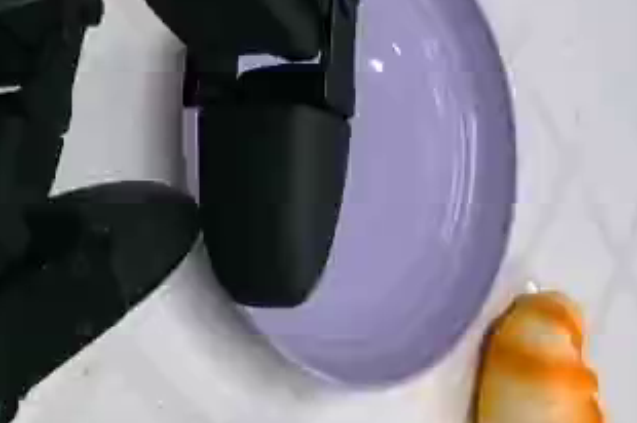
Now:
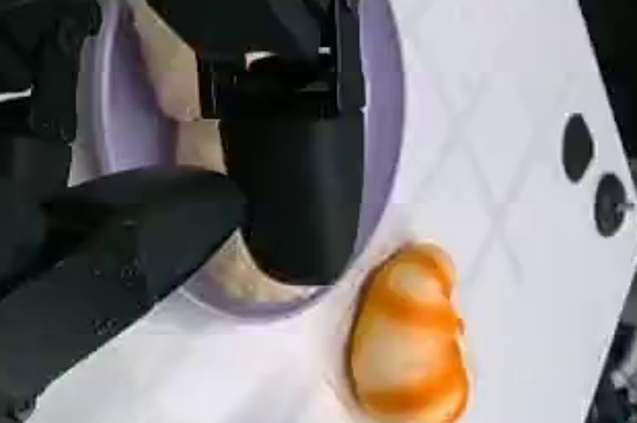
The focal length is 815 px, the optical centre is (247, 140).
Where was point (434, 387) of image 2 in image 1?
out of view
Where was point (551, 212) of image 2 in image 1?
out of view
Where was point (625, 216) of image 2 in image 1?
out of view
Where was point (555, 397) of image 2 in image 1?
out of view
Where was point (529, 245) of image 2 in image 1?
out of view
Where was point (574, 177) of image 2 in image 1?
out of view
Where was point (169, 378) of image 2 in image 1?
out of view
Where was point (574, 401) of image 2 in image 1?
out of view
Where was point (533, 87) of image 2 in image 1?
out of view
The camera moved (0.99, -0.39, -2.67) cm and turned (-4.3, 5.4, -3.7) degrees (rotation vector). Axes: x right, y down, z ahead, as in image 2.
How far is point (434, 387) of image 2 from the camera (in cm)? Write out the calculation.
Same point in image 1: out of view, so can't triangulate
Estimated depth ≈ 43.1 cm
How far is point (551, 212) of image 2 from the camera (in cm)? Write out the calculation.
Same point in image 1: out of view, so can't triangulate
Estimated depth ≈ 63.2 cm
